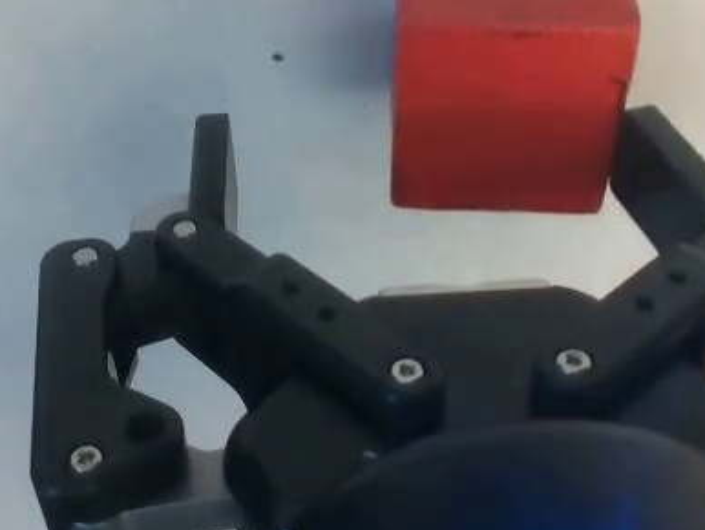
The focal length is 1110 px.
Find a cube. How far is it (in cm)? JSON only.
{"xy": [510, 59], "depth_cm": 20.9}
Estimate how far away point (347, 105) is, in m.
0.30
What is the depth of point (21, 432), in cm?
41.1
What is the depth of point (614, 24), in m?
0.20
